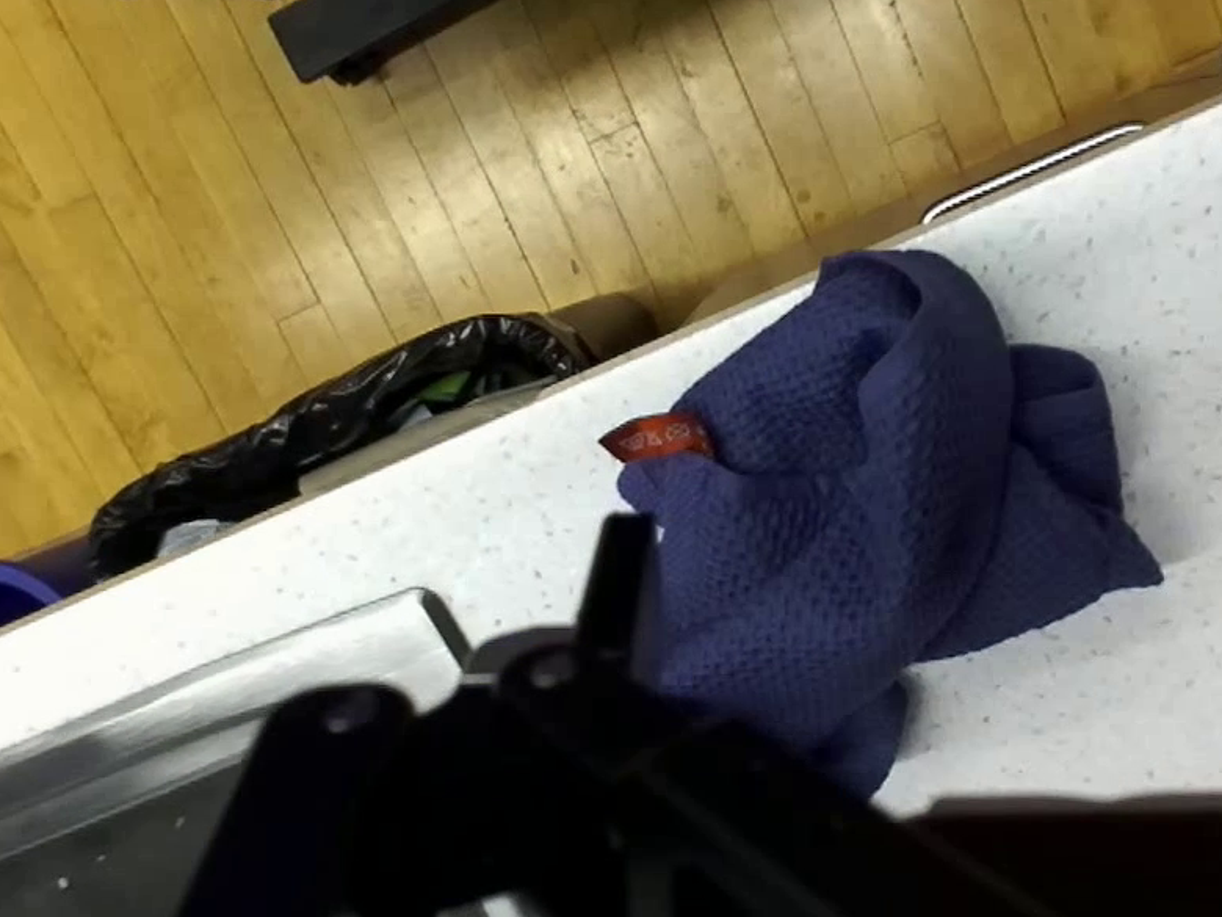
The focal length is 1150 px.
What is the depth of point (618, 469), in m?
0.377
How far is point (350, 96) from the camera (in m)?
1.223
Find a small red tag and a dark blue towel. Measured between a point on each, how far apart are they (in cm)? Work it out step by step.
Small red tag: at (661, 436), depth ≈ 33.9 cm
Dark blue towel: at (892, 530), depth ≈ 30.9 cm
Difference in the image plane ≈ 6.9 cm
Depth difference = 33.9 − 30.9 = 3.0 cm
Straight-line distance = √(difference in the image plane² + depth difference²) = √(6.9² + 3.0²) = 7.5 cm
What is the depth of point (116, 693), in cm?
40.7
